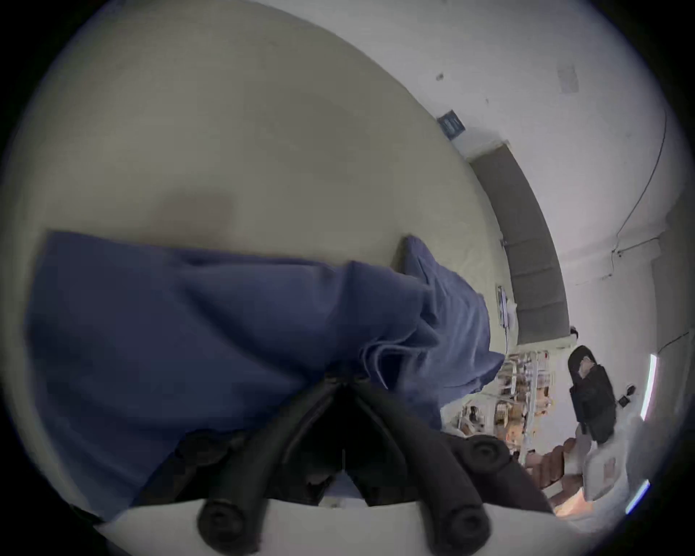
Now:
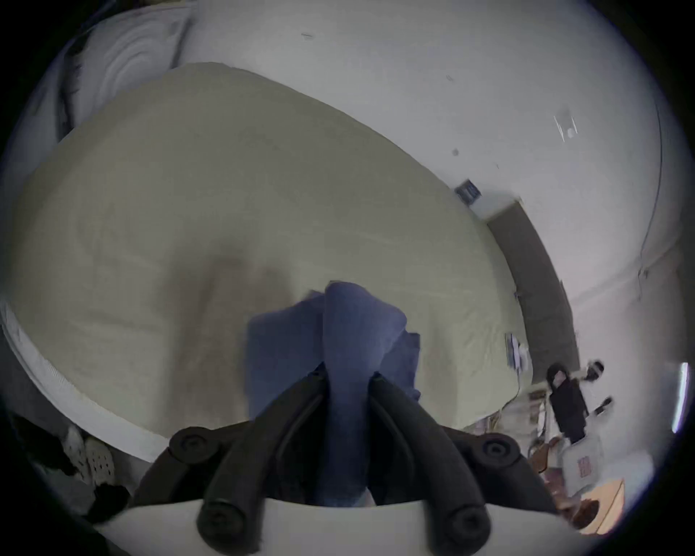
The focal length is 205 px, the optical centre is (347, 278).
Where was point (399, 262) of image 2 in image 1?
[377, 148]
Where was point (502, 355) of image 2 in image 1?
[493, 311]
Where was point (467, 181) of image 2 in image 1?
[450, 112]
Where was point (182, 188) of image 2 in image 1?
out of view
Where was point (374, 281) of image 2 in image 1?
[330, 157]
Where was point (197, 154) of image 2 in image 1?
out of view
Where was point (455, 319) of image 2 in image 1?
[457, 254]
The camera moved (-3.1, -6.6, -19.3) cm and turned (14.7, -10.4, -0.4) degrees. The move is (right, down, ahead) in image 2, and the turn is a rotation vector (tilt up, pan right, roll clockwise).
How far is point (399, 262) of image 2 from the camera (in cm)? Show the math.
Same point in image 1: (377, 148)
Lens distortion: too large to triangulate
Estimated depth ≈ 43.6 cm
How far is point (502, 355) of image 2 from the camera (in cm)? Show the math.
Same point in image 1: (493, 311)
Lens distortion: too large to triangulate
Estimated depth ≈ 58.6 cm
